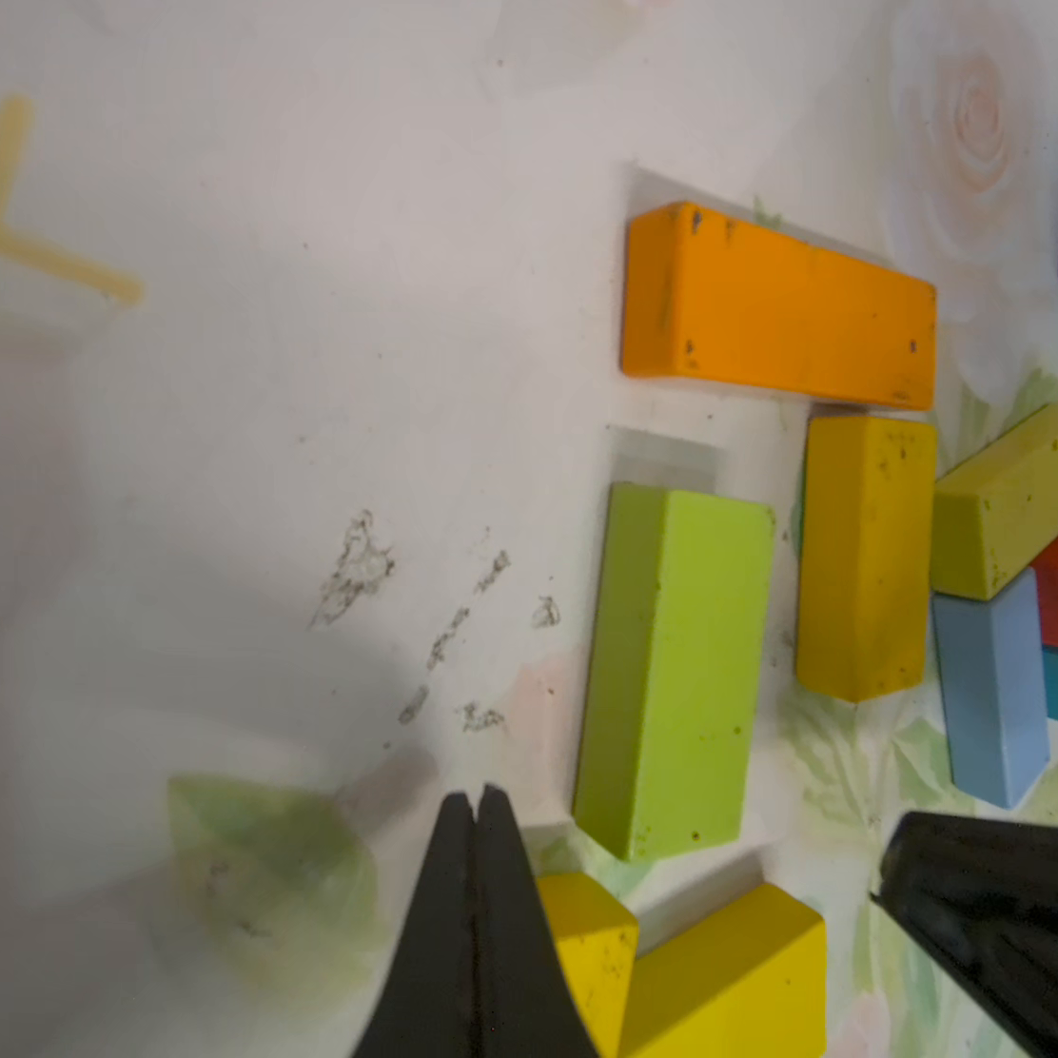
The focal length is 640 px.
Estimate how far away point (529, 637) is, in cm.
11.2
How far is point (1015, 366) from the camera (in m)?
0.20
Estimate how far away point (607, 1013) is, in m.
0.10
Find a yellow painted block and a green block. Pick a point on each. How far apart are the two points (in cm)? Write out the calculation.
Yellow painted block: at (872, 460), depth ≈ 13.9 cm
Green block: at (688, 548), depth ≈ 11.1 cm
Gap across the image ≈ 5.2 cm
Depth gap = 13.9 − 11.1 = 2.8 cm
Total distance = √(gap across the image² + depth gap²) = √(5.2² + 2.8²) = 5.9 cm
